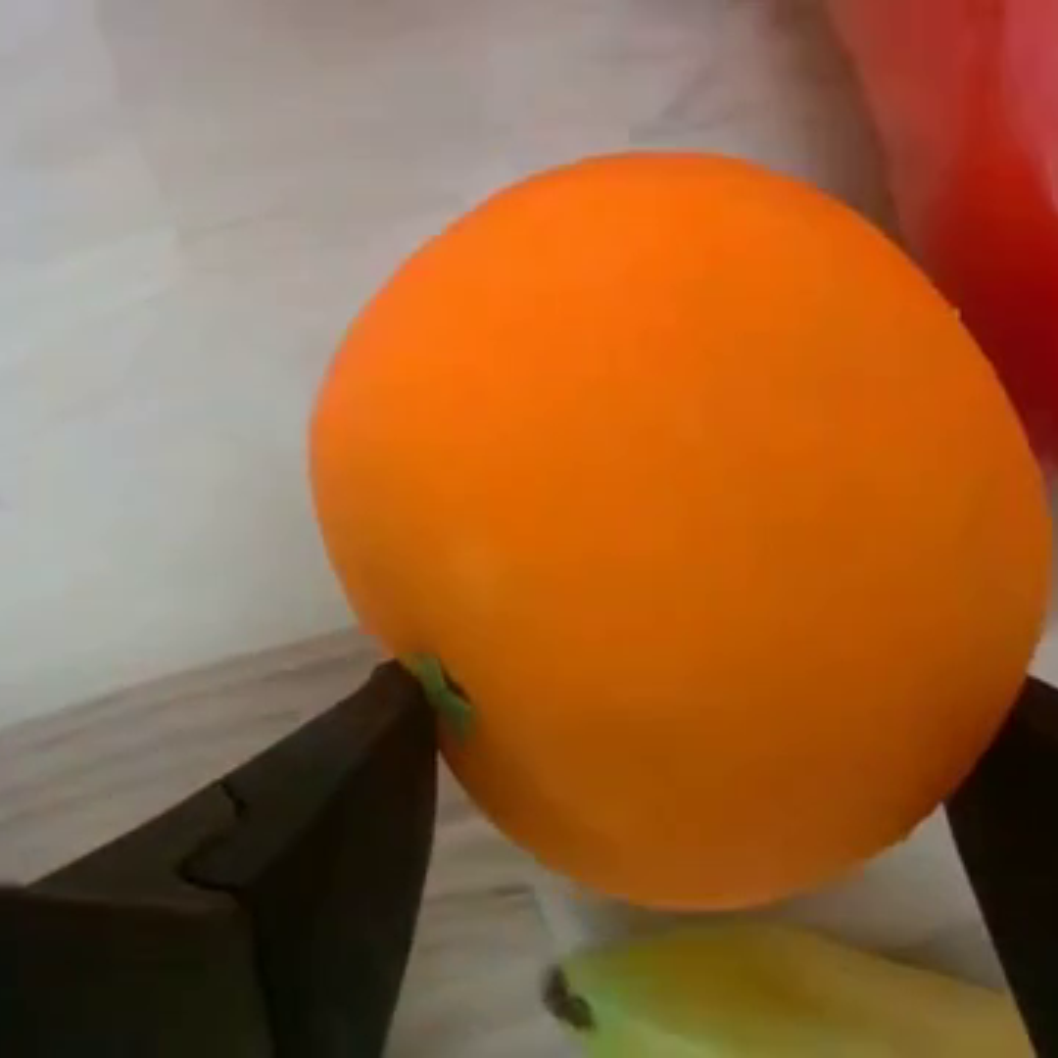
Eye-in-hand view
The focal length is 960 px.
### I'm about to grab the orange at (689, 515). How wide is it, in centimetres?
6 centimetres

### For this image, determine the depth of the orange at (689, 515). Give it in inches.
3 inches

